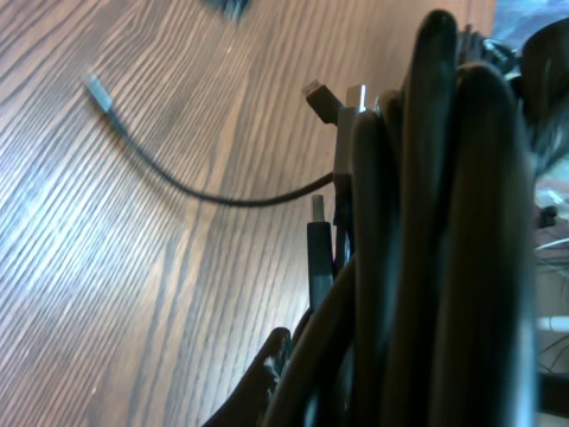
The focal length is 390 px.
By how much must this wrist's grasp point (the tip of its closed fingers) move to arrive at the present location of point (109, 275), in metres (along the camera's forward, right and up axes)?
(0.153, -0.115, -0.005)

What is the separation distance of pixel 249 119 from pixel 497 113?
26.7 cm

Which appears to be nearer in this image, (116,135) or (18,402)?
(18,402)

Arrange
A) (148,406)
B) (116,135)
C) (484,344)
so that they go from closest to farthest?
(484,344) < (148,406) < (116,135)

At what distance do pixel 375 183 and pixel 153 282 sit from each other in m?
0.216

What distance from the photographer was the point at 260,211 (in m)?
0.300

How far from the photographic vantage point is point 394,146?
0.075 m

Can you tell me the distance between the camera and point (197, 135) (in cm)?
29.2

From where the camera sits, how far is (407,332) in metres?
0.059

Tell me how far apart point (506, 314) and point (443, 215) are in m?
0.018

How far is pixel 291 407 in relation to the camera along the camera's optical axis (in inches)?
2.50

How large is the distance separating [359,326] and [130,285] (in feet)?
0.708

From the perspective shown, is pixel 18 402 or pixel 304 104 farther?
pixel 304 104

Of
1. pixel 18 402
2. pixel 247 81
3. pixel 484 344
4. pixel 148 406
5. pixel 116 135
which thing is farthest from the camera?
pixel 247 81

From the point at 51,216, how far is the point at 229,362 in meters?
0.144

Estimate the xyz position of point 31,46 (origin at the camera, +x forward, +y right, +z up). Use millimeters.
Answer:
(258, -160, 106)

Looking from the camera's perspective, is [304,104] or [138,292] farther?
[304,104]

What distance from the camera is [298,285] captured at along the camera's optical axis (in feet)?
0.984

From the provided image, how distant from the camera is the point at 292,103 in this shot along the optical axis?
0.335m

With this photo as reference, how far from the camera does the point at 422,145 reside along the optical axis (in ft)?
0.212

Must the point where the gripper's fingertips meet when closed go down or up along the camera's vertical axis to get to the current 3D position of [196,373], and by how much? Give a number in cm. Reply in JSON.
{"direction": "down", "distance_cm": 7.0}

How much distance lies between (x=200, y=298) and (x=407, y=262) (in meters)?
0.224

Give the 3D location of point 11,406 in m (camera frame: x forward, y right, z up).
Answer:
(0.215, -0.143, -0.102)

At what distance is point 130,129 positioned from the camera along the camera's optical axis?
0.894 ft

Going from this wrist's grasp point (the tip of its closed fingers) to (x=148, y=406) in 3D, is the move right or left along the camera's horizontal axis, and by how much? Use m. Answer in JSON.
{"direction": "left", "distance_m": 0.090}

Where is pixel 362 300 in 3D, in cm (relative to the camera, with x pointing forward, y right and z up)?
(6.8, 1.4, -1.6)

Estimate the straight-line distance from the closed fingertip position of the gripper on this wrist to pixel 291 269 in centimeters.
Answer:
20.6
